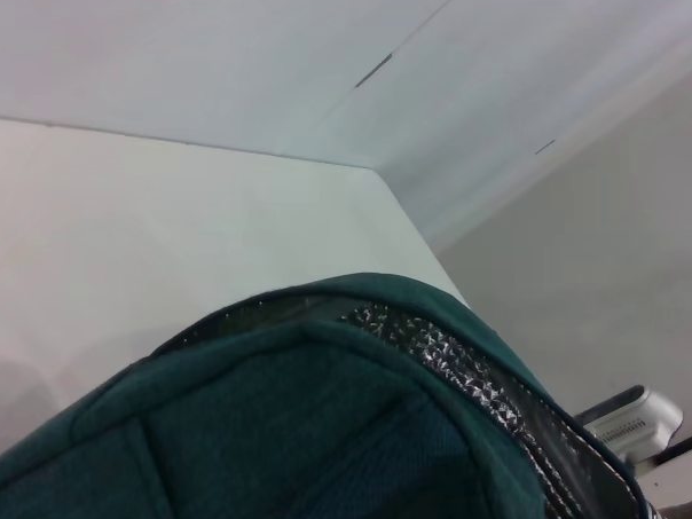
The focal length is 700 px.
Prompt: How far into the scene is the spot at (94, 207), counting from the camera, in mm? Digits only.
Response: 439

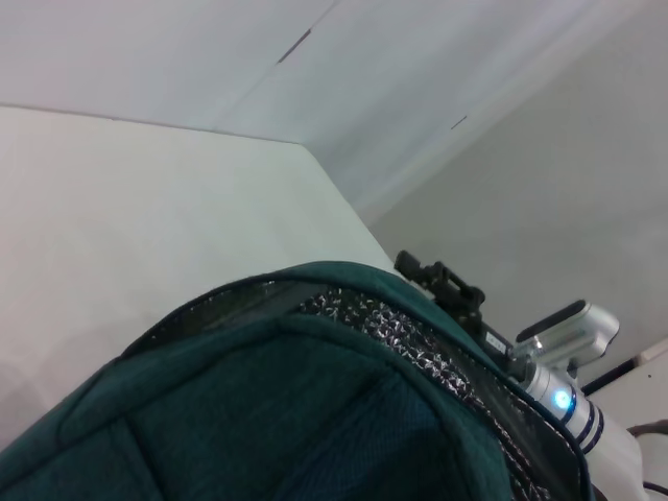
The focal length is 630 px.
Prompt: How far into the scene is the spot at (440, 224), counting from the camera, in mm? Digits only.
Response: 1719

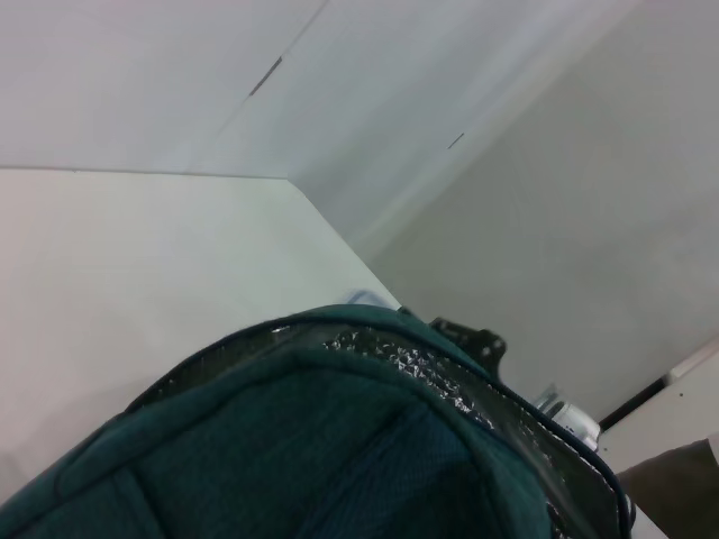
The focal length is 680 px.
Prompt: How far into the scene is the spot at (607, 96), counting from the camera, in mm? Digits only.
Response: 1543

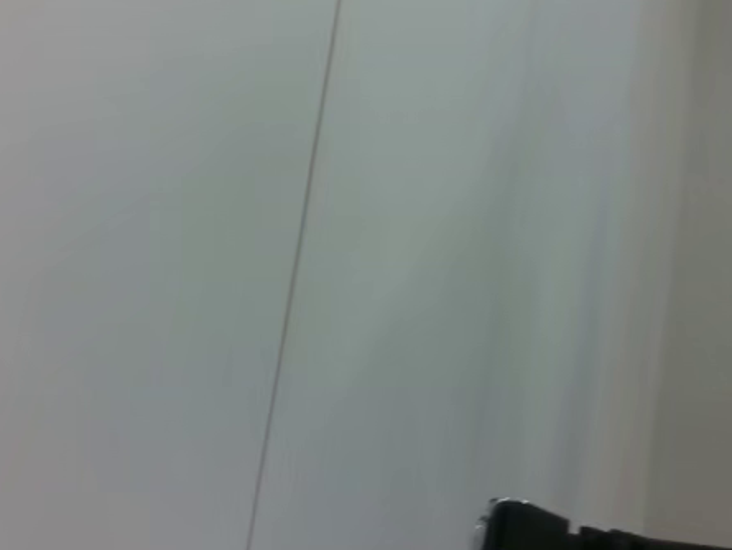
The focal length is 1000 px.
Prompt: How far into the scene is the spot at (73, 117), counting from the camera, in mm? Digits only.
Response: 508

